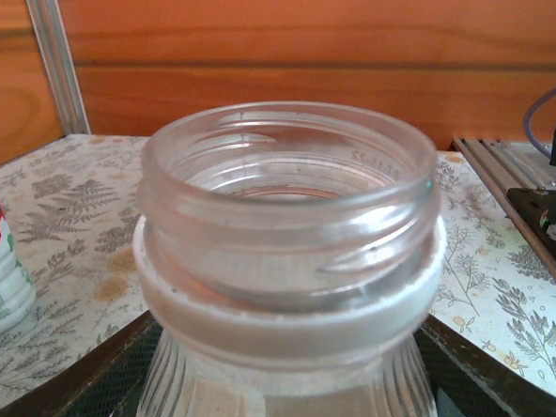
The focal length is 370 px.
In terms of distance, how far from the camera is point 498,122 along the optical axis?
61.8 cm

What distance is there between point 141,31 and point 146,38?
0.013 metres

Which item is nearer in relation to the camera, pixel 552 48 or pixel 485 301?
pixel 485 301

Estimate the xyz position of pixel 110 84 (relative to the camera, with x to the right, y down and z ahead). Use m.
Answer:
(-0.322, -0.239, 0.697)

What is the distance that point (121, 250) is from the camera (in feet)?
1.196

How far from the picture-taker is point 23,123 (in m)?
0.645

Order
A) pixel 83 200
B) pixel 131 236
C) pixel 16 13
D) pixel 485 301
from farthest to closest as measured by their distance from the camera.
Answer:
pixel 16 13 > pixel 83 200 > pixel 131 236 > pixel 485 301

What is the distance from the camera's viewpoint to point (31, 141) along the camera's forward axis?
2.187ft

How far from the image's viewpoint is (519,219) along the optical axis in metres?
0.404

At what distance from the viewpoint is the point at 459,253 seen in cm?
35.4

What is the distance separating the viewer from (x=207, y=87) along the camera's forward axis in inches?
26.11

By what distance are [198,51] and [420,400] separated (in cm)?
66.1

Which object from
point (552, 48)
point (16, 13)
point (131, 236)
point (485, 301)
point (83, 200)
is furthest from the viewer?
point (16, 13)

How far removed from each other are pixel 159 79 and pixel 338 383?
2.275ft

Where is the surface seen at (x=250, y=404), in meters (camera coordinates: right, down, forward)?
(-0.006, 0.044, 0.083)

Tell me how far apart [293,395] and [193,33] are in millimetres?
658

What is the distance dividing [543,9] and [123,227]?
65.7cm

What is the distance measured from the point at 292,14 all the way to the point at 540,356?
55.4 centimetres

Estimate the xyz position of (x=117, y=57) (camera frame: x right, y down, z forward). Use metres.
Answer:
(-0.297, -0.280, 0.670)

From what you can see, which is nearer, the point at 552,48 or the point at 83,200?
the point at 83,200

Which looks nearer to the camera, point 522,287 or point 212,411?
point 212,411

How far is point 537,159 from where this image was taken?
1.820 feet

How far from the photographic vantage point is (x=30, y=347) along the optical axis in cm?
26.2
